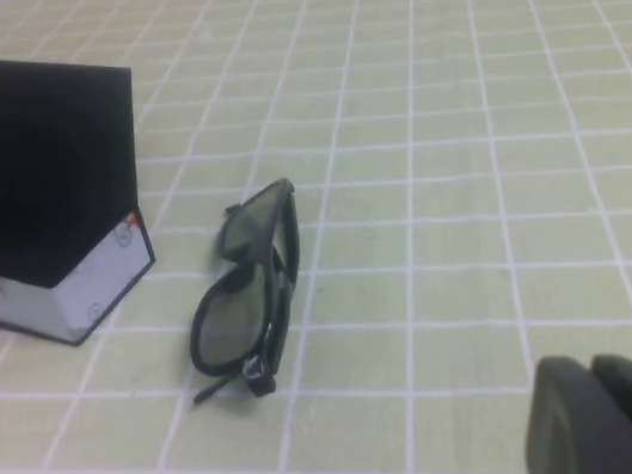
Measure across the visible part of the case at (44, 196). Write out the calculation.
Physical size ~ 13.0 cm
Endpoints: (44, 63), (44, 336)
Apparent size = 336 - 63 = 273 px
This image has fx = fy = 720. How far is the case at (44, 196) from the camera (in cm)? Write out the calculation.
Distance from the camera = focal length * physical size / apparent size = 720 * 13.0 / 273 = 34.3 cm
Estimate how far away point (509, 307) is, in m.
0.324
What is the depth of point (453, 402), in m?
0.287
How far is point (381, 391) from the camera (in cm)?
29.6
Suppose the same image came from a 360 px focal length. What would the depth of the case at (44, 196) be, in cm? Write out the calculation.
Distance from the camera = focal length * physical size / apparent size = 360 * 13.0 / 273 = 17.1 cm
